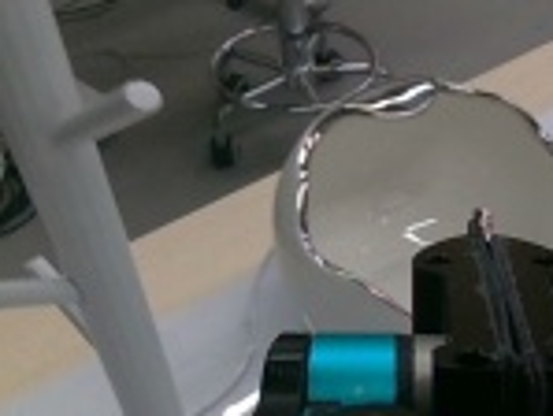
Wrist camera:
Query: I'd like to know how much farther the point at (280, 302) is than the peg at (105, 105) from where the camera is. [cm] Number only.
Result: 22.0
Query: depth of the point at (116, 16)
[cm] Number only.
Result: 207.1
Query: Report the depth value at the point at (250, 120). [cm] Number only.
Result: 169.3
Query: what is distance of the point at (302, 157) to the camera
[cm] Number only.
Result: 33.1
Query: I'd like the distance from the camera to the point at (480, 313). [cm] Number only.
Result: 9.0
